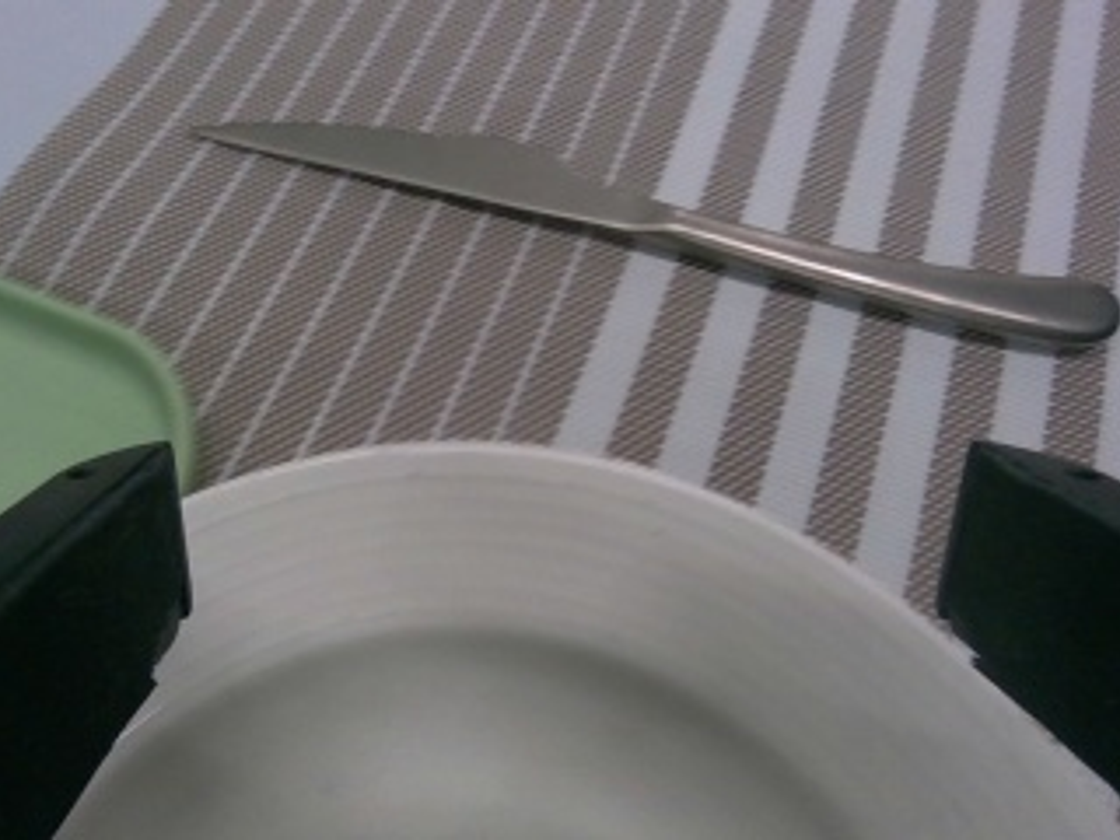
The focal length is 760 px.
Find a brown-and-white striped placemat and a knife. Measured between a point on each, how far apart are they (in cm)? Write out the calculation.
Brown-and-white striped placemat: pixel (957, 131), depth ≈ 20.7 cm
Knife: pixel (1058, 309), depth ≈ 18.0 cm
Gap across the image ≈ 5.3 cm
Depth gap = 20.7 - 18.0 = 2.7 cm
Total distance = √(gap across the image² + depth gap²) = √(5.3² + 2.7²) = 5.9 cm
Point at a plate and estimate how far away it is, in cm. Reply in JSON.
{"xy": [512, 645], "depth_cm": 13.2}
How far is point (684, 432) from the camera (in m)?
0.17
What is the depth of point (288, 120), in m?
0.21
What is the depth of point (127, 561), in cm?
7.6
